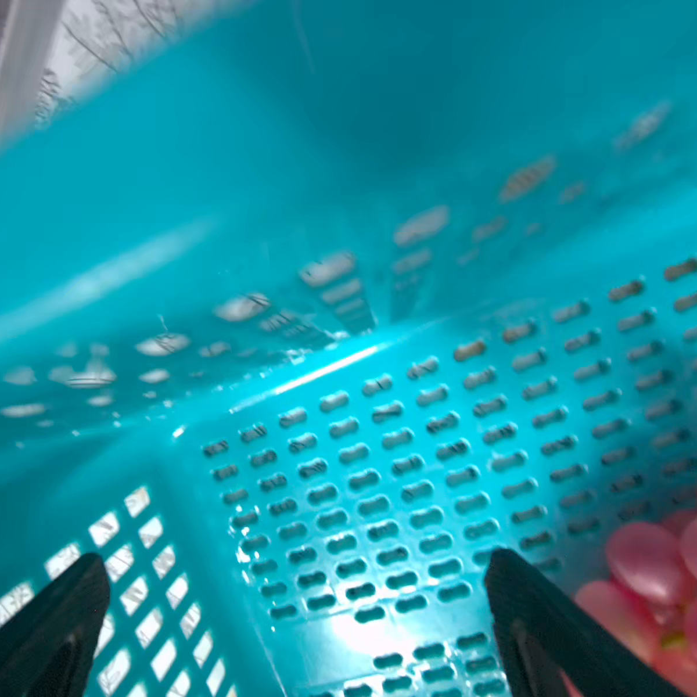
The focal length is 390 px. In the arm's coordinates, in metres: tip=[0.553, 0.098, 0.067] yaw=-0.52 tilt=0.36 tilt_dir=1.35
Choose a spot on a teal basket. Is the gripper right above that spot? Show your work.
Teal basket: at (268, 410)
Where the gripper would land: (306, 477)
Offset right in the image ≈ -0.013 m
Offset up in the image ≈ 0.023 m
Image right, in the arm's axes = (cos(yaw), sin(yaw)) = (cos(-0.52), sin(-0.52)) = (0.868, -0.497)
Image up, in the arm's axes = (-sin(yaw), cos(yaw)) = (0.497, 0.868)
Move = offset right × image right + offset up × image up = -0.013 × (0.868, -0.497) + 0.023 × (0.497, 0.868) = (0.000, 0.026) m
Target = tip + move = (0.553, 0.098) + (0.000, 0.026) = (0.553, 0.124) m
Distance to move = √(0.000² + 0.026²) = 0.026 m
Lined up (within 0.02 m)? 0.026 ≥ 0.02, so no
